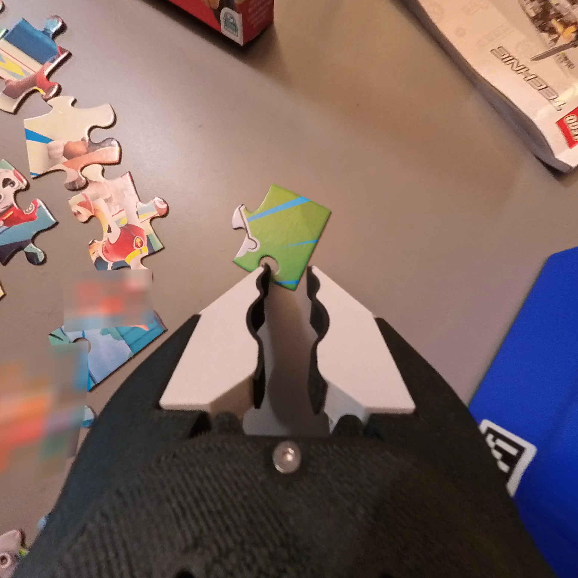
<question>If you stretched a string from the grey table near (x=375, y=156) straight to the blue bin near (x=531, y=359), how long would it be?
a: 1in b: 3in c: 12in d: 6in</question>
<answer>d</answer>
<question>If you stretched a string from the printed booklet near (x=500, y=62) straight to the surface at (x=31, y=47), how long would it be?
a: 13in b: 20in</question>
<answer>a</answer>
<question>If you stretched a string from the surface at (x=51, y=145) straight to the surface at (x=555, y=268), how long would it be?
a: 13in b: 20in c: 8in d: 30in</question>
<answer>a</answer>
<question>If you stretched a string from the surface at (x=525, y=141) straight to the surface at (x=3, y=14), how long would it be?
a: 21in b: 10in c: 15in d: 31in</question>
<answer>c</answer>
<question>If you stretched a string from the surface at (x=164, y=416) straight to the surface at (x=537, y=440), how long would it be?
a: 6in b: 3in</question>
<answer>a</answer>
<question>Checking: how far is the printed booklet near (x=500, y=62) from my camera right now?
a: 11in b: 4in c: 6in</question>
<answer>c</answer>
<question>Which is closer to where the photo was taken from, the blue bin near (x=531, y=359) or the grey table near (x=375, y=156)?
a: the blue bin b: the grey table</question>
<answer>a</answer>
